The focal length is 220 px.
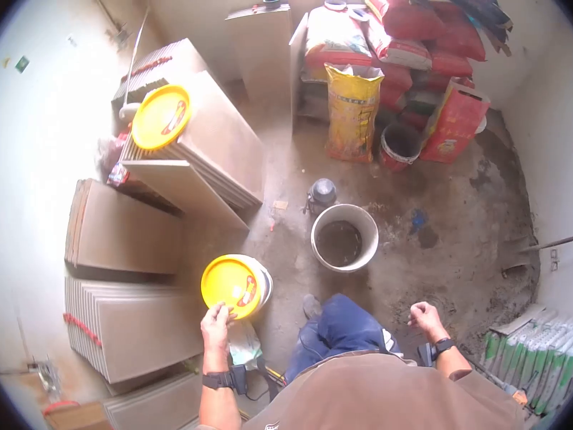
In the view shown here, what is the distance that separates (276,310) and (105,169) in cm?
122.8

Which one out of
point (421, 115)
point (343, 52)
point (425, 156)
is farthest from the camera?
point (425, 156)

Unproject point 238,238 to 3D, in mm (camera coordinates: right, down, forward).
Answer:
(-288, 143, 1303)

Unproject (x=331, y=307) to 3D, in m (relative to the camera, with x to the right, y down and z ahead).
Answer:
(0.161, 0.333, 0.739)

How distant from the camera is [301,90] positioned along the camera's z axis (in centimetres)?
120.0

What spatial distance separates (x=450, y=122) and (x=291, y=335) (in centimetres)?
151.2

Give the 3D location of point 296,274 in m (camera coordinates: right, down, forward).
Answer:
(0.059, 0.341, 1.235)

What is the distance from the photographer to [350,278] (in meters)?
1.180

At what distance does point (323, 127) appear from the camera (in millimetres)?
1388

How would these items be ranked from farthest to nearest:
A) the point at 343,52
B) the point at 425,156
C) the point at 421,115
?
the point at 425,156, the point at 421,115, the point at 343,52

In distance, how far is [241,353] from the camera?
0.921m

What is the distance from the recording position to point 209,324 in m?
0.430

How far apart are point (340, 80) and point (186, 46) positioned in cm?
84.4

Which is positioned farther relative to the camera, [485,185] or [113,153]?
[485,185]

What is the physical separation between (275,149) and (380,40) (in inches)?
38.19

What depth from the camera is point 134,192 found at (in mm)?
951

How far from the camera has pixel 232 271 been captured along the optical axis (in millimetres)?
937

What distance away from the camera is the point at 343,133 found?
3.583 ft

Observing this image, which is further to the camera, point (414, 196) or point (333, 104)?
point (414, 196)

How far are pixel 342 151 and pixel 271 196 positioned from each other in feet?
1.682

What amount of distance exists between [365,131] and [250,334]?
1.276 meters

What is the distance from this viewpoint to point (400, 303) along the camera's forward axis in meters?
1.104

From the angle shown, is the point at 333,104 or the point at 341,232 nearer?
the point at 333,104
